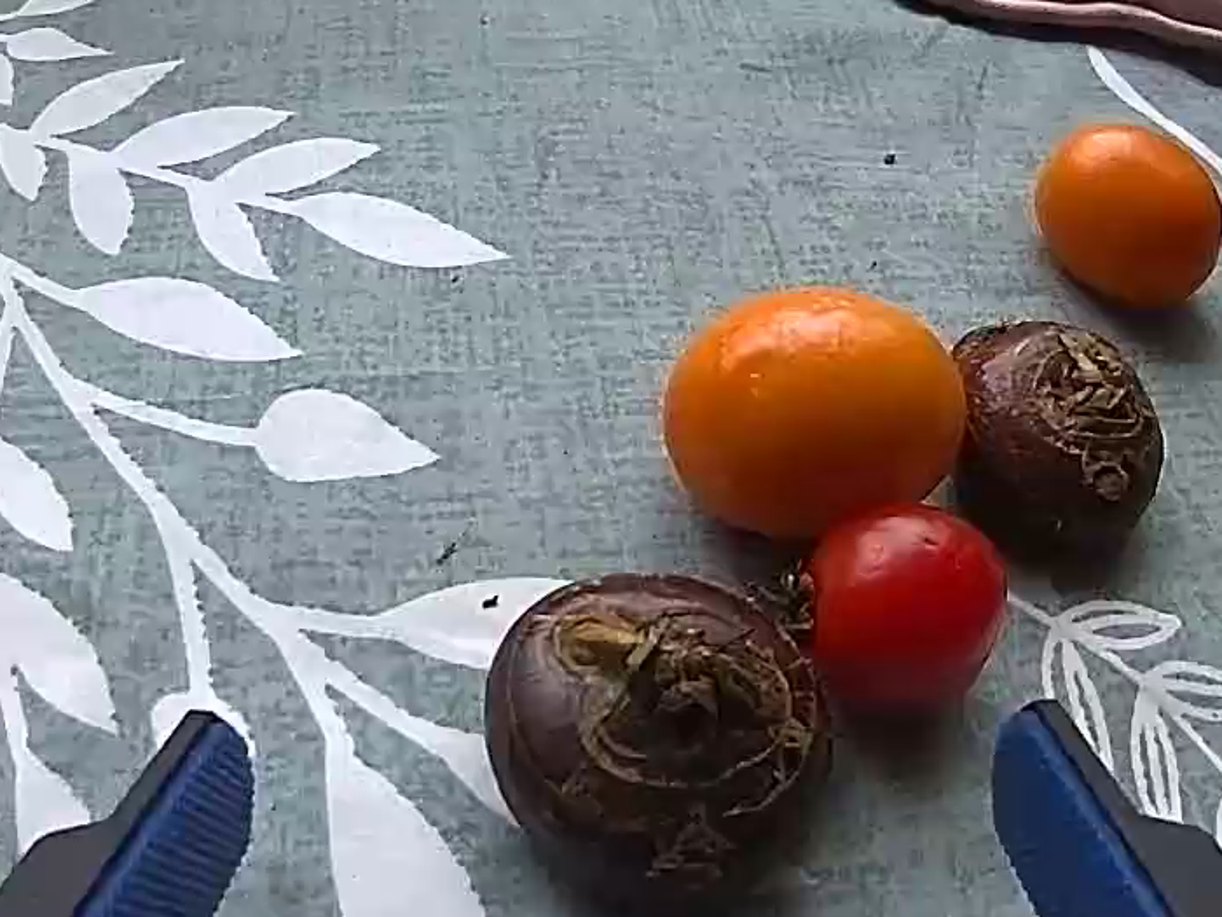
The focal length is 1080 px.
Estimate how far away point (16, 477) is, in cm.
15.4
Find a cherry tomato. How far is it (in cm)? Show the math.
Location: (908, 586)
Edge pixels: (901, 506), (914, 708)
Apparent span = √((914 - 901)² + (708 - 506)²) = 202 px
True span ≈ 2.7 cm
Distance = focal length · true span / apparent span = 1080 · 2.7 / 202 = 14.4 cm
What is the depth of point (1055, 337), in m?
0.168
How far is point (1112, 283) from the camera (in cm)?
20.4
